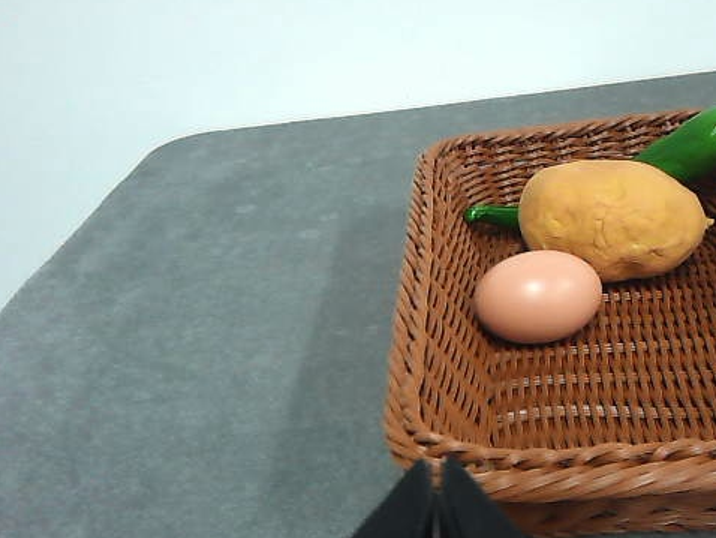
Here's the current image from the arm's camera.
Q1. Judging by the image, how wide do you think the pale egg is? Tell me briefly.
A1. Probably around 6.0 centimeters.

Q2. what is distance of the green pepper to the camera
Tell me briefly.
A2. Approximately 36.7 centimeters.

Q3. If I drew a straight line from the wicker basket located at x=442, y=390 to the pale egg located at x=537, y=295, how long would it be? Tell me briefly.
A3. 7.7 centimeters or so.

